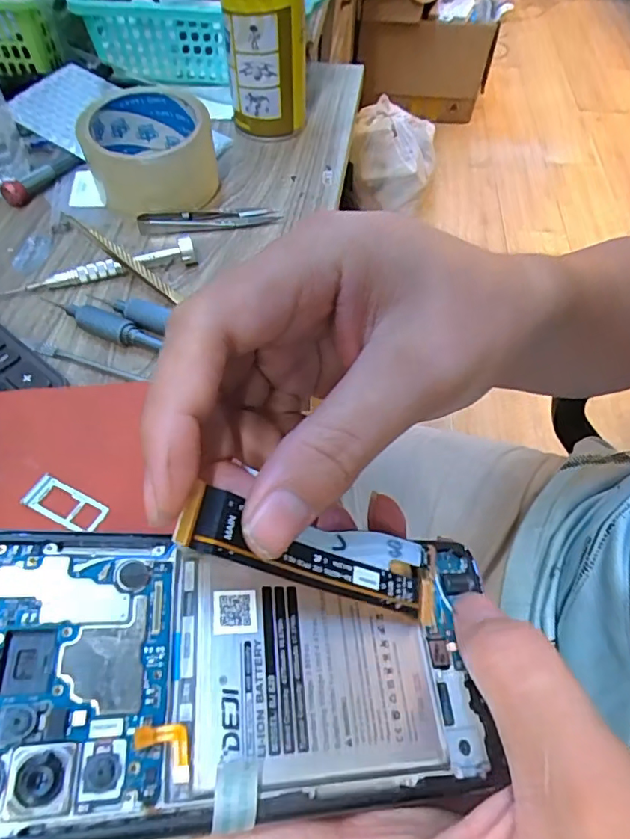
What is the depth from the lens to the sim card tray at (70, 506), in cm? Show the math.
Edges: (31, 487), (99, 524)
Actual size across the view ≈ 3.3 cm
Size in pixels = √((99 − 31)² + (524 − 487)²) = 77 px
Focal length ≈ 530 px
Distance from the camera = focal length × actual size ÷ size in pixels = 530 × 3.3 ÷ 77 = 22.7 cm
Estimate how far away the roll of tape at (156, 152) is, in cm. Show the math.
Edges: (82, 152), (215, 152)
Actual size across the view ≈ 10.3 cm
Size in pixels = 215 − 82 = 133 px
Distance from the camera = focal length × actual size ÷ size in pixels = 530 × 10.3 ÷ 133 = 41.0 cm
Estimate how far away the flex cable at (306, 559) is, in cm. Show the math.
Edges: (183, 509), (432, 589)
Actual size across the view ≈ 7.8 cm
Size in pixels = √((432 − 183)² + (589 − 509)²) = 262 px
Distance from the camera = focal length × actual size ÷ size in pixels = 530 × 7.8 ÷ 262 = 15.8 cm
